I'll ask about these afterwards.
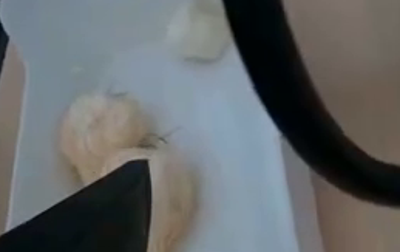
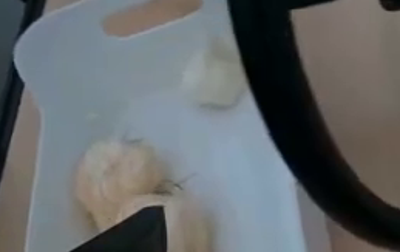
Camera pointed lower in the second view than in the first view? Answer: no
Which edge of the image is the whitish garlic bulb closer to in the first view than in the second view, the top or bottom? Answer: top
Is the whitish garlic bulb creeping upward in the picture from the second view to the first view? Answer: yes
